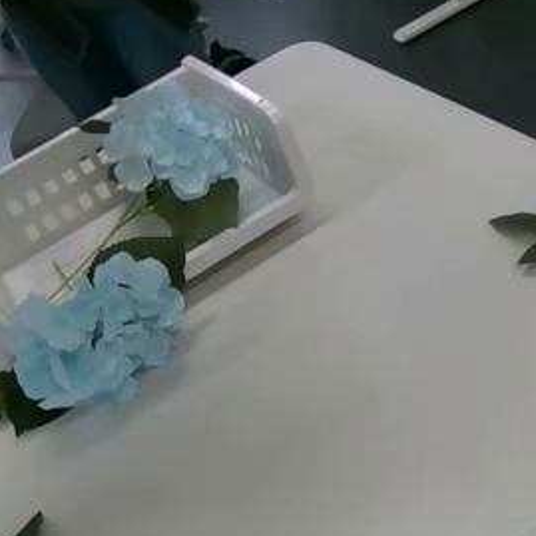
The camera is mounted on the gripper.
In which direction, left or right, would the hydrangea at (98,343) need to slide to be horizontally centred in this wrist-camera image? right
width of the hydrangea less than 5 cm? No
